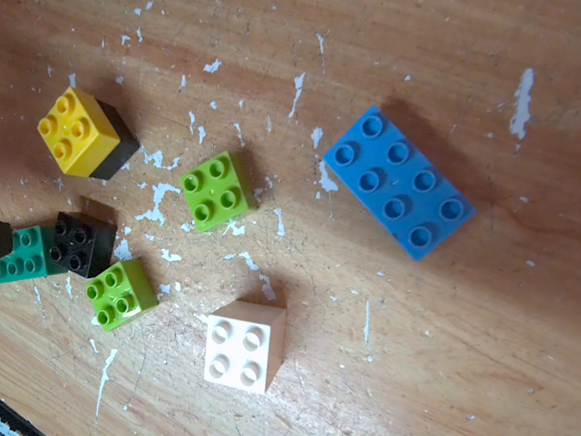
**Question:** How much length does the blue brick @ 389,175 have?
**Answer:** 6.3 cm

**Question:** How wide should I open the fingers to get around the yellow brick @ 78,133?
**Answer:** 3.5 cm

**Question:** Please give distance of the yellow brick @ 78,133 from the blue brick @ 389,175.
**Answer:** 16.3 cm

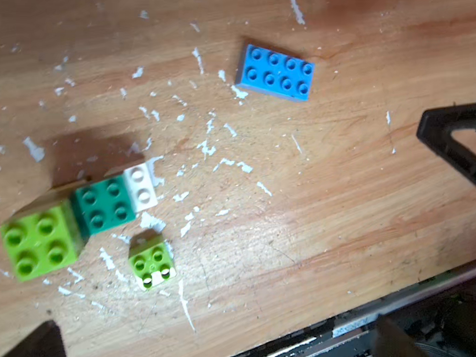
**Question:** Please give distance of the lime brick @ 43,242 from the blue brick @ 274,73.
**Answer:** 20.8 cm

